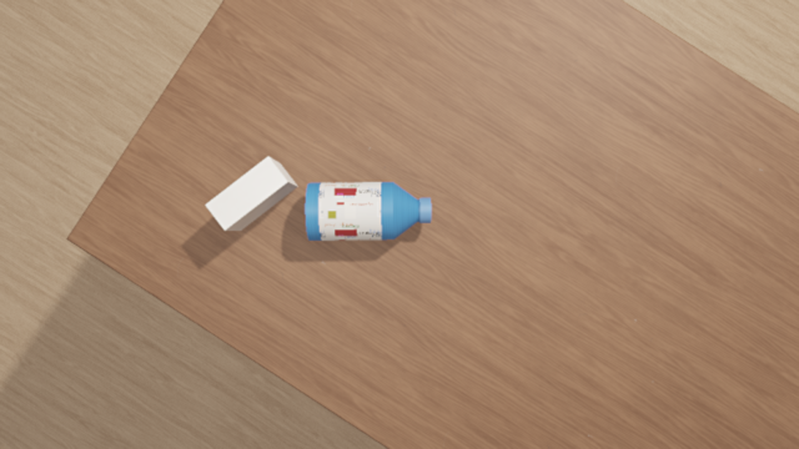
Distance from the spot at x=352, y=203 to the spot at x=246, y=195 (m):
0.118 m
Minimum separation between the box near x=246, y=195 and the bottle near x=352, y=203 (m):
0.018 m
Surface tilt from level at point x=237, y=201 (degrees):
0°
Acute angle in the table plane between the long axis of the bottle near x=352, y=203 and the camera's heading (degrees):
90°
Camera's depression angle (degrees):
89°
